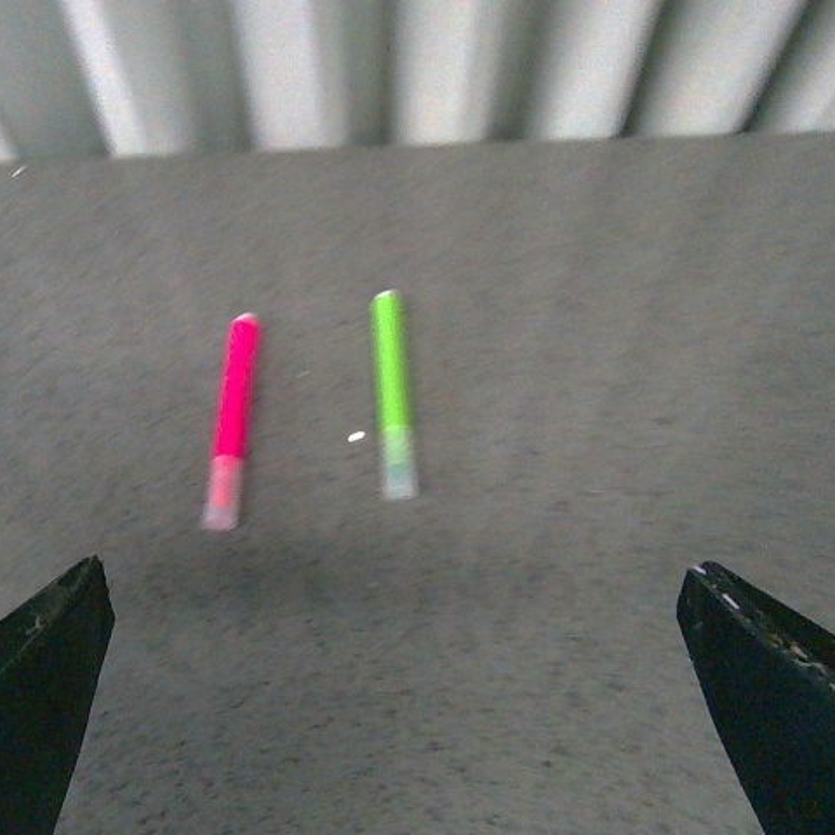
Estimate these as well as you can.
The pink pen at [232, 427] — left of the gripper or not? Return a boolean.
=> True
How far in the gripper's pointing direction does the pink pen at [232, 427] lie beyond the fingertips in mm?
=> Approx. 236 millimeters.
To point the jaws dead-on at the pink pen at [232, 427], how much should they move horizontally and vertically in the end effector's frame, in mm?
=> Left: 59 millimeters, down: 111 millimeters.
